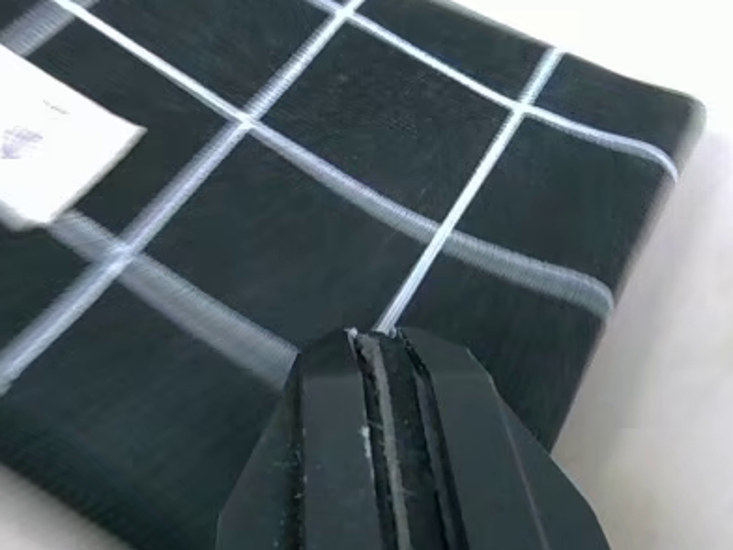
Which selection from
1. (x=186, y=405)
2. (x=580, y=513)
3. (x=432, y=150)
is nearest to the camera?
(x=580, y=513)

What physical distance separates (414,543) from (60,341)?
0.202 feet

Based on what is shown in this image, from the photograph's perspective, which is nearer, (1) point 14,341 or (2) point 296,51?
(1) point 14,341

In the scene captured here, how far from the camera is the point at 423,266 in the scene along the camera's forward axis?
0.387 ft

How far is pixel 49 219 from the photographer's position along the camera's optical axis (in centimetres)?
11.0

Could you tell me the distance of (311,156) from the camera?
0.415ft

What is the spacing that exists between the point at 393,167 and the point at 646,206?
0.044 metres

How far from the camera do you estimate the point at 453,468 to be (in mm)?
64

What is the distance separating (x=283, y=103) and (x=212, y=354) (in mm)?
51

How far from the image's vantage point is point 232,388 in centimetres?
9.9

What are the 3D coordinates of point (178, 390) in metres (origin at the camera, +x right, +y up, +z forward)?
(-0.025, -0.016, 0.098)

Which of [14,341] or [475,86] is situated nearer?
[14,341]

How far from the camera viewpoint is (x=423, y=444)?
0.070 metres

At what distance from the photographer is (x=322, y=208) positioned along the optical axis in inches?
4.78

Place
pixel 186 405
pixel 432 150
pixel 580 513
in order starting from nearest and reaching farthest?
pixel 580 513 → pixel 186 405 → pixel 432 150

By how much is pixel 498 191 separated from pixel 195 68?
59 millimetres

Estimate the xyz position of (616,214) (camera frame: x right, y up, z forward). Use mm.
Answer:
(42, 10, 130)

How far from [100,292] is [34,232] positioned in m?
0.015

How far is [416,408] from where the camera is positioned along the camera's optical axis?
2.89 inches

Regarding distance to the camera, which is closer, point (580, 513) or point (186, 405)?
point (580, 513)

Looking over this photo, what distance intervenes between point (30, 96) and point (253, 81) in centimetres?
3.9

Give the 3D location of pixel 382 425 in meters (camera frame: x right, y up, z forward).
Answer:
(0.001, -0.014, 0.070)

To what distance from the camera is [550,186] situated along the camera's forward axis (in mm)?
131
